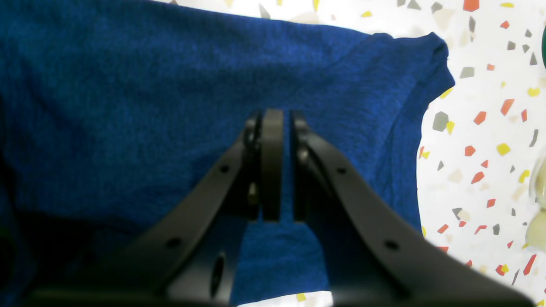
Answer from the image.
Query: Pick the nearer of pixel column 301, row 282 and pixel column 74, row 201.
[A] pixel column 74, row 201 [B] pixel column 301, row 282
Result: A
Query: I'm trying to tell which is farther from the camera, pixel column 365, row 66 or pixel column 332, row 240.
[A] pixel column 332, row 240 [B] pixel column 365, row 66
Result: B
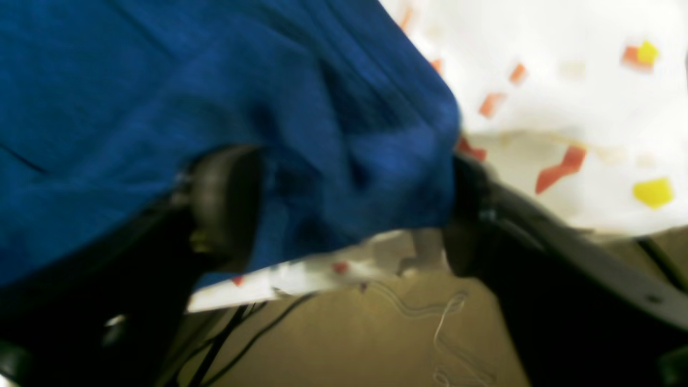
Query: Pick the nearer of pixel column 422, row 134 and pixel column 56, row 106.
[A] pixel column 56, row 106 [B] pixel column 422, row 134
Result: B
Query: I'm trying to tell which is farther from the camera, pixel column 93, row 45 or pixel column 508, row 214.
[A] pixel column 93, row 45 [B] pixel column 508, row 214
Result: A
